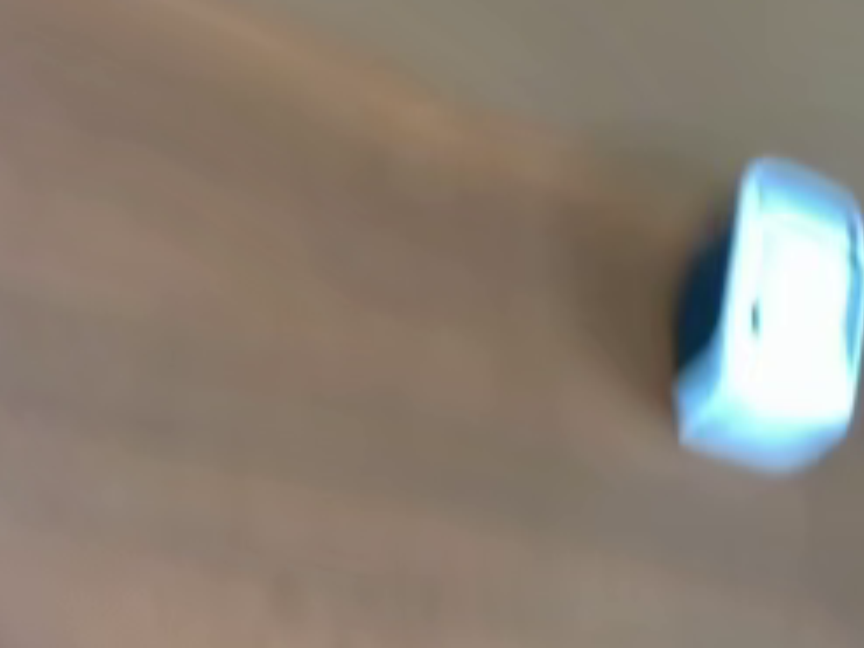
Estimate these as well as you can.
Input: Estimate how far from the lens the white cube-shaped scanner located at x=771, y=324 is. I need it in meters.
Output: Roughly 0.585 meters.
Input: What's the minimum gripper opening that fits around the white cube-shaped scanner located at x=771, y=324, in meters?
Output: About 0.098 meters across.
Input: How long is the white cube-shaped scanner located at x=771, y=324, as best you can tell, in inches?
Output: 6.5 inches, roughly.
